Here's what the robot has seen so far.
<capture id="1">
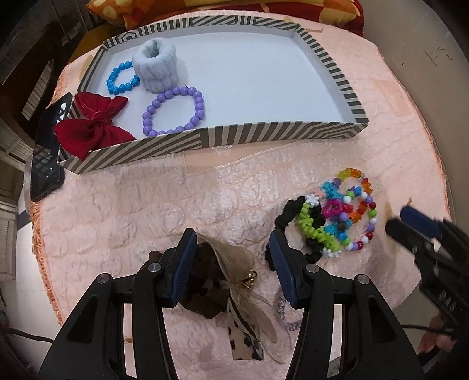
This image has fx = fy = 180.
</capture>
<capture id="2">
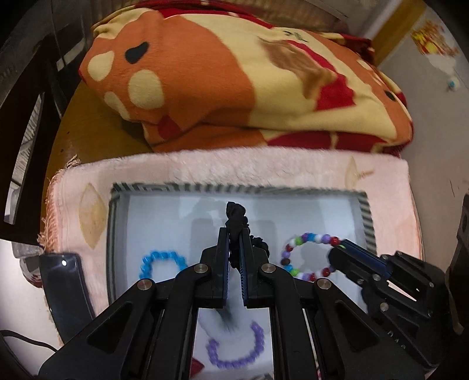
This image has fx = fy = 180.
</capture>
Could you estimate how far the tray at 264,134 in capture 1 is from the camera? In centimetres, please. 15.2 centimeters
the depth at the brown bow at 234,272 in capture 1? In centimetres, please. 11.2 centimeters
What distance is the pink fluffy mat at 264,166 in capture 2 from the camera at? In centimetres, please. 20.0 centimeters
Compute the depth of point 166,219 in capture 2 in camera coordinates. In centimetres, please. 17.8 centimeters
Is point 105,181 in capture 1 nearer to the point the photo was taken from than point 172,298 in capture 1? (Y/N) N
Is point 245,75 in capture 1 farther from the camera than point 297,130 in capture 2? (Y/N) N
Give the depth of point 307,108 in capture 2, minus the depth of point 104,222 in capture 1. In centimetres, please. 4.8 centimeters
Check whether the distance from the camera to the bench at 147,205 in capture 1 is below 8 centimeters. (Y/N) N
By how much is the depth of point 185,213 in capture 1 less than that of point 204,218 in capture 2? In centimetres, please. 4.1 centimeters
